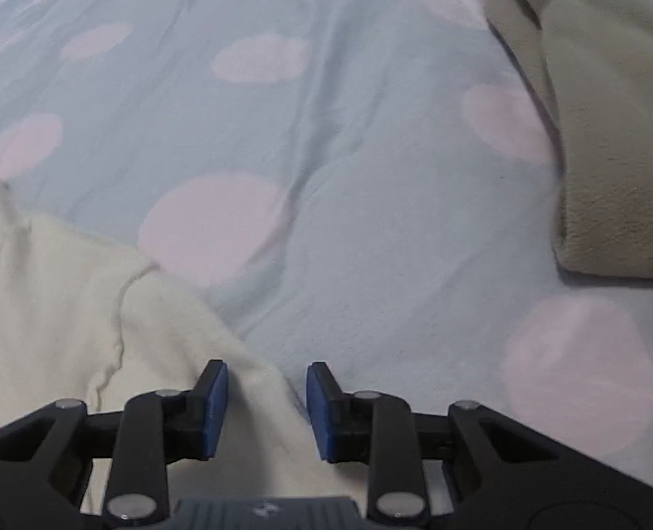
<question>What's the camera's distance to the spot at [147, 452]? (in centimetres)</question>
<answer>6.9 cm</answer>
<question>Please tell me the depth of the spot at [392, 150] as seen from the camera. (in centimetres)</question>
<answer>23.0 cm</answer>
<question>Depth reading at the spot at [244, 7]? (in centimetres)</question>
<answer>34.6 cm</answer>
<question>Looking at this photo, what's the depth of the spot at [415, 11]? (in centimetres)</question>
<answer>32.2 cm</answer>
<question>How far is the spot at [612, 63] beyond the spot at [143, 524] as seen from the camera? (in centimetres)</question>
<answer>13.0 cm</answer>
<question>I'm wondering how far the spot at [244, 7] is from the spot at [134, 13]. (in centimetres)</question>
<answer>12.0 cm</answer>
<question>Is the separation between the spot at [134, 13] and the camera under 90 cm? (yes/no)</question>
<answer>yes</answer>
